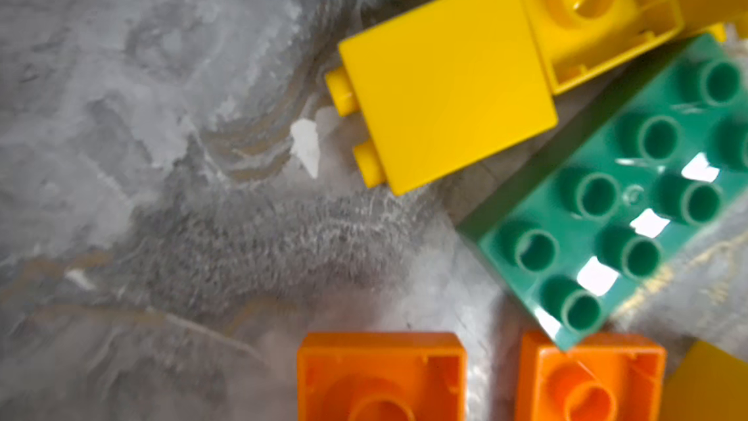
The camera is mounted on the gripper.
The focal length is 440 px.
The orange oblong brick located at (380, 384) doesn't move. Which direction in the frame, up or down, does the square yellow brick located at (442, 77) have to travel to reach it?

down

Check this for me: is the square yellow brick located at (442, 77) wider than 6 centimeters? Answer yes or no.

no

